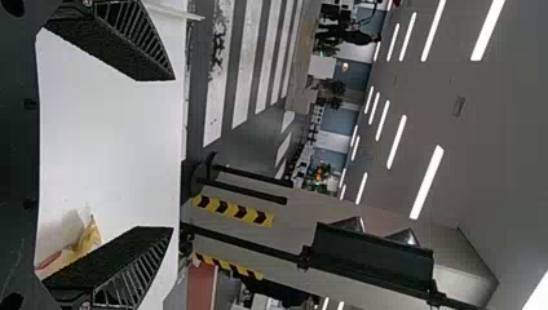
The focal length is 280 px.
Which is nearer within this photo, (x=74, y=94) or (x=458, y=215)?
(x=74, y=94)

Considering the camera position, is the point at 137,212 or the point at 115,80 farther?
the point at 137,212

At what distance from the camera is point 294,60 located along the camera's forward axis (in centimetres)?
633.9

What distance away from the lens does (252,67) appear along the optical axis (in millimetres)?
3557

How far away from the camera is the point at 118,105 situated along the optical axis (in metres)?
0.46

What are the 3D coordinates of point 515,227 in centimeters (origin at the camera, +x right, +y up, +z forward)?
(190.0, -58.8, 219.0)

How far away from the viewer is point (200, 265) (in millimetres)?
3531

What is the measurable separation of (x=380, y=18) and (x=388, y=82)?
6204 millimetres

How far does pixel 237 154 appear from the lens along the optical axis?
380.0 centimetres

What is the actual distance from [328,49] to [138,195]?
9535 mm

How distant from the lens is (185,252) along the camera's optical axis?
265.9 centimetres

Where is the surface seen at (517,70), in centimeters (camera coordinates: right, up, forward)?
(231.2, 79.3, 263.8)

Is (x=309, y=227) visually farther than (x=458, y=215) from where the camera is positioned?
No

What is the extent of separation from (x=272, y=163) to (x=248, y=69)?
357.8cm

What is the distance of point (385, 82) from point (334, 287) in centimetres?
843.8

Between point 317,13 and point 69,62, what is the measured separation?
794.0 centimetres

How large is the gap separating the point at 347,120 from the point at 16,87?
14.77 m

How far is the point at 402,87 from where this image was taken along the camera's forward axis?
6949 millimetres

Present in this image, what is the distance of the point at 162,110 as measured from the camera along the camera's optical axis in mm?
588

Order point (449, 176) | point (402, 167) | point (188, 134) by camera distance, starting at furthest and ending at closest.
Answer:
point (402, 167), point (449, 176), point (188, 134)

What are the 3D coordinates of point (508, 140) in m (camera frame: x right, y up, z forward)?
(2.128, 0.123, 2.520)

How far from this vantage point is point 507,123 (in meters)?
2.59

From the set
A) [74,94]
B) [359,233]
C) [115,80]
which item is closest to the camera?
[74,94]
